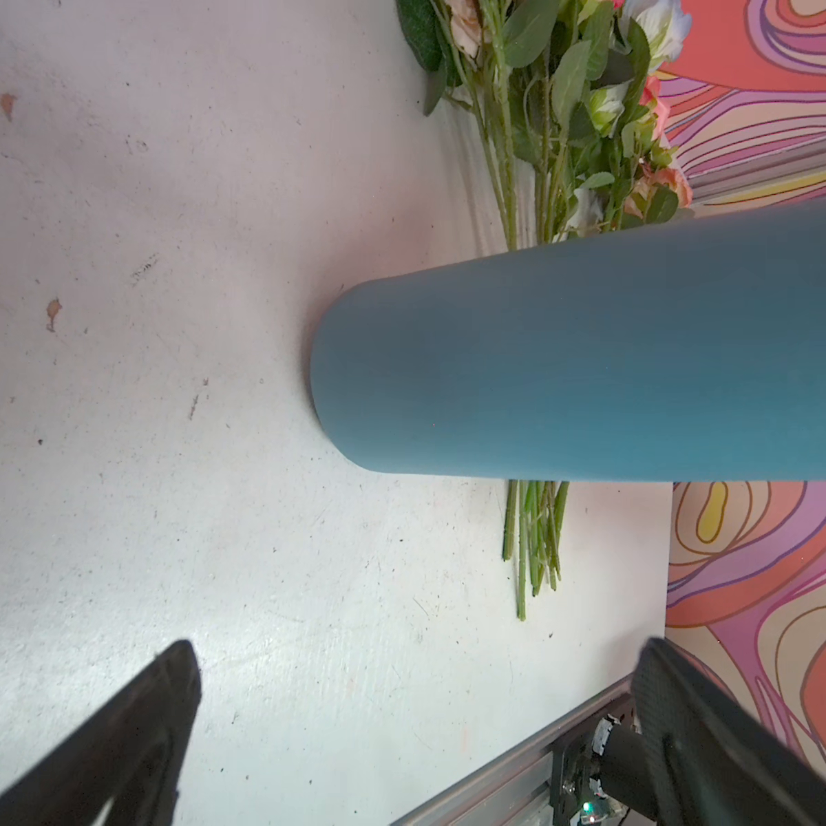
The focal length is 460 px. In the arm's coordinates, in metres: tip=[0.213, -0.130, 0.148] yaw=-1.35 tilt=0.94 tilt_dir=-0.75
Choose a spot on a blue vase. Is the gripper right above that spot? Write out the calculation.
Blue vase: pixel (704, 348)
Where the gripper would land: (163, 541)
Offset right in the image ≈ 0.071 m
Offset up in the image ≈ 0.064 m
Image right, in the arm's axes = (cos(yaw), sin(yaw)) = (cos(-1.35), sin(-1.35)) = (0.219, -0.976)
Image up, in the arm's axes = (-sin(yaw), cos(yaw)) = (0.976, 0.219)
Move = offset right × image right + offset up × image up = 0.071 × (0.219, -0.976) + 0.064 × (0.976, 0.219) = (0.078, -0.055) m
Goal = tip + move = (0.213, -0.130) + (0.078, -0.055) = (0.291, -0.185) m
Distance to move = √(0.078² + (-0.055)²) = 0.095 m
Lined up (within 0.02 m)? 0.095 ≥ 0.02, so no
